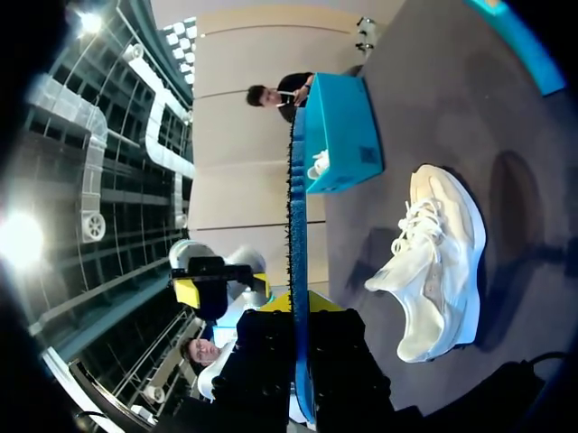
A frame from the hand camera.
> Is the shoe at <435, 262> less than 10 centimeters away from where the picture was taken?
no
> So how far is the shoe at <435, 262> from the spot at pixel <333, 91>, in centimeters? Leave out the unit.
45.8
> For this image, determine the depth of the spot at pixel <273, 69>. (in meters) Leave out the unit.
1.493
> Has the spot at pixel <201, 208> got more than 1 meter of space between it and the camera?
yes
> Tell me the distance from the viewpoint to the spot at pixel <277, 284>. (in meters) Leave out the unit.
2.009
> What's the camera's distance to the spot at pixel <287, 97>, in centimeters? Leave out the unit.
131.2
